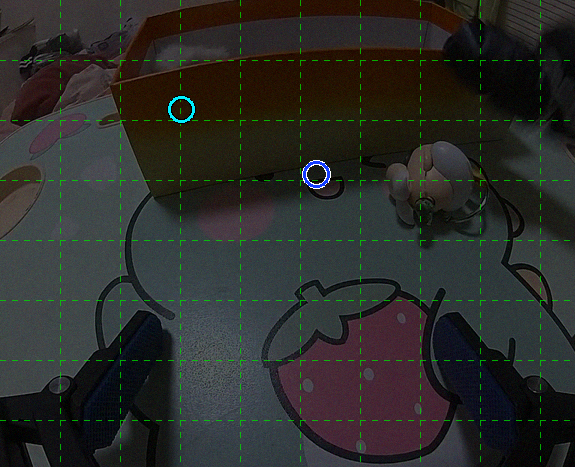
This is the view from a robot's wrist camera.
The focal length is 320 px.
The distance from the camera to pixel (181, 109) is 5.5 in.
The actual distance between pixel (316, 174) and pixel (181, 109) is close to 3.5 in.
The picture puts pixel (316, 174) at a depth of 7.6 in.
